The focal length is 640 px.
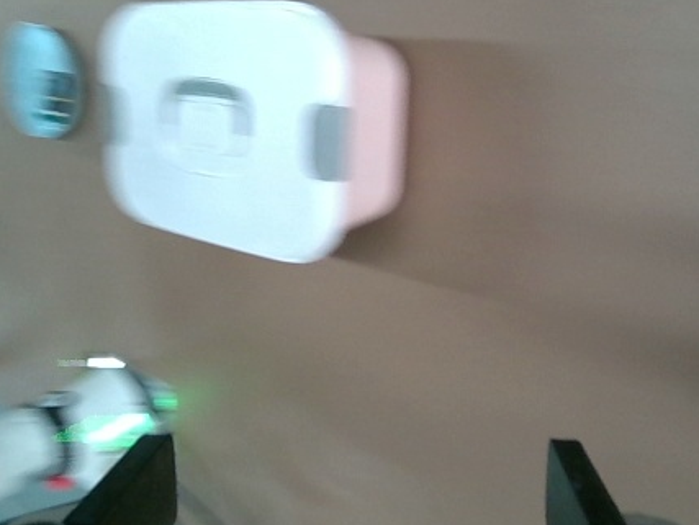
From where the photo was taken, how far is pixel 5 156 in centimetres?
123.2

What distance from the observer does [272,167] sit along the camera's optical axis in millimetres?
603

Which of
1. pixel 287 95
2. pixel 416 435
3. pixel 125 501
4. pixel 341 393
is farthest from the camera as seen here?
pixel 341 393

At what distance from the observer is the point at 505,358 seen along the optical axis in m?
0.66

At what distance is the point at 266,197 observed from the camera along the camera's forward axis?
2.023 ft

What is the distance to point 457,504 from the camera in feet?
2.44

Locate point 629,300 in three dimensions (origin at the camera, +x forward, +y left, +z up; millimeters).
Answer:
(566, -258, -35)

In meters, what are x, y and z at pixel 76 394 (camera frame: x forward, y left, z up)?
(1.066, 0.434, -0.210)

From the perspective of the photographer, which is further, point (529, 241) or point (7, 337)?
point (7, 337)

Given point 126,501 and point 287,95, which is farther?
point 287,95

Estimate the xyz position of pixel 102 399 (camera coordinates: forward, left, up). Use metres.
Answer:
(1.070, 0.394, -0.219)

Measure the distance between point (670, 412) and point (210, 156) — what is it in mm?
509

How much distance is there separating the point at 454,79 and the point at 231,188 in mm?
250

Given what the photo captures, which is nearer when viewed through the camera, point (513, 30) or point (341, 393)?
point (513, 30)

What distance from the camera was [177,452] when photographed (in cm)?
107.7

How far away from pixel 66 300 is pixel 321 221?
31.28 inches

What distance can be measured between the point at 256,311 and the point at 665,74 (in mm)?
593

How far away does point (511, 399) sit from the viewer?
66.7 centimetres

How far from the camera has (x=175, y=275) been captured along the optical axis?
0.98 meters

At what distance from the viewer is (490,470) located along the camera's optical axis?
0.70 metres

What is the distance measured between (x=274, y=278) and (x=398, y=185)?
0.808 ft

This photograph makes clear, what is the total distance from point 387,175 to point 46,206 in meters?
0.77

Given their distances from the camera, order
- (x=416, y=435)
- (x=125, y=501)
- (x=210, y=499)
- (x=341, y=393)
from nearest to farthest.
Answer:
(x=125, y=501)
(x=416, y=435)
(x=341, y=393)
(x=210, y=499)
